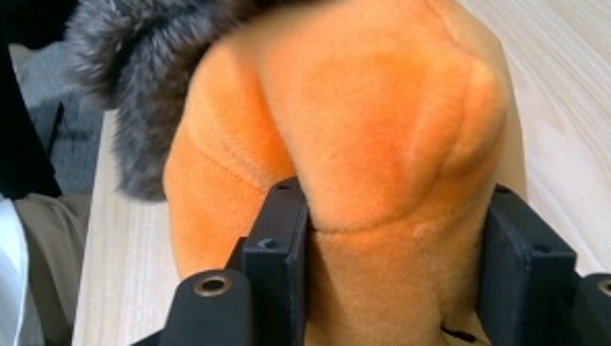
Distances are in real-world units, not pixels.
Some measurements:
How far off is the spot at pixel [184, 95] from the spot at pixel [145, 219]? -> Around 12.6 centimetres, point to point.
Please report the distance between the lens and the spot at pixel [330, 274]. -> It's roughly 8.3 centimetres from the lens.
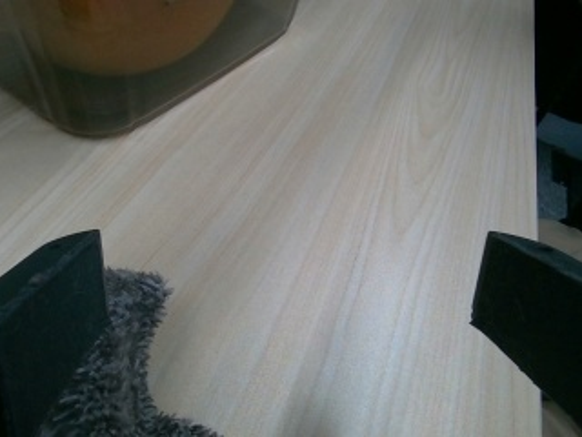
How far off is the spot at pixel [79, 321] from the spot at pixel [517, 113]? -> Around 30.5 centimetres, point to point.
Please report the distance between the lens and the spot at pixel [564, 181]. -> It's roughly 137.5 centimetres from the lens.
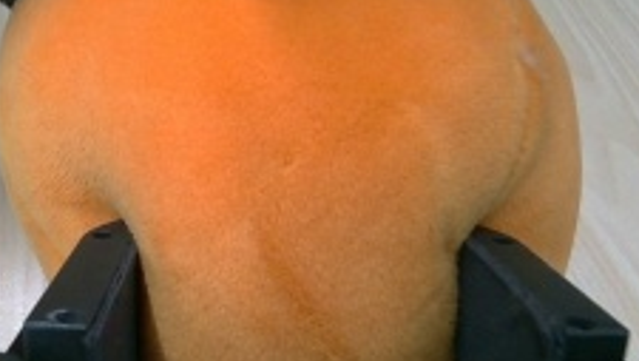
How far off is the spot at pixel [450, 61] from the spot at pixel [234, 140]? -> Around 3.2 centimetres, point to point.
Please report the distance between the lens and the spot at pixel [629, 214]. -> It's roughly 21.1 centimetres from the lens.
